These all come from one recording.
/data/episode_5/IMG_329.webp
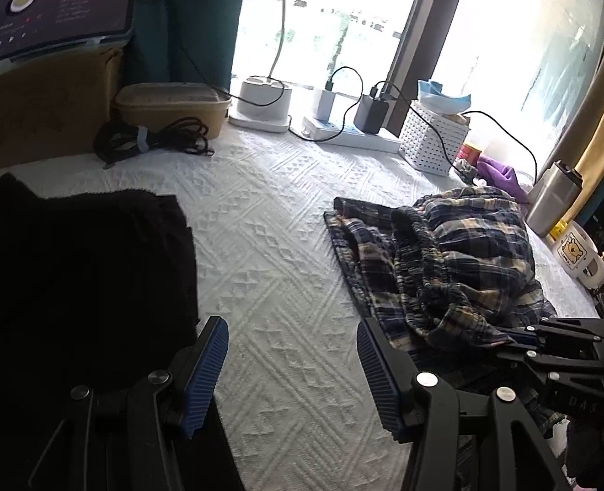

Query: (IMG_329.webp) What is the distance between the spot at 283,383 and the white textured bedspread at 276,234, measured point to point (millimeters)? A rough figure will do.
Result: 134
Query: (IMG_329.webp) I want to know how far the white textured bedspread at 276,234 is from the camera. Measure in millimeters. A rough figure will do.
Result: 252
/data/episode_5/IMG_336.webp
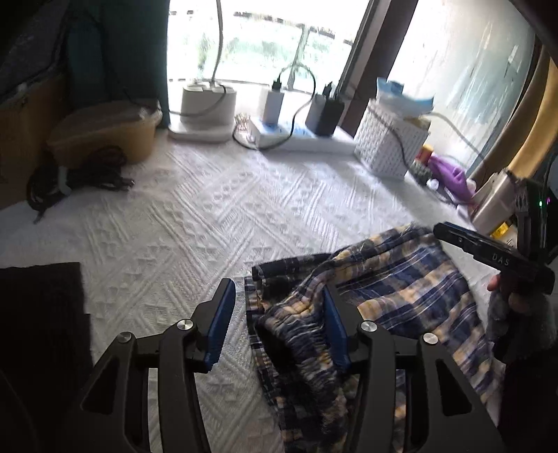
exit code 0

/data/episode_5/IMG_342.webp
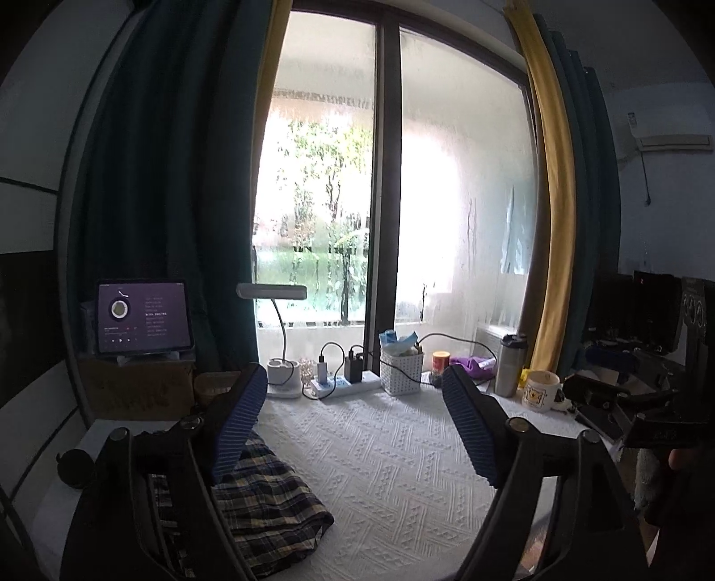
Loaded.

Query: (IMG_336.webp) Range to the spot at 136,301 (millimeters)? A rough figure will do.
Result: 126
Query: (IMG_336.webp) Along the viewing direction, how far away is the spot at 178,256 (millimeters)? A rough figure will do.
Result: 160
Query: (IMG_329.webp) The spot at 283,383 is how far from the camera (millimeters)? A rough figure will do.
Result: 157
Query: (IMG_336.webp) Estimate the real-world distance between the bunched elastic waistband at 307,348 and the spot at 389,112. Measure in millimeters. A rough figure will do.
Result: 333
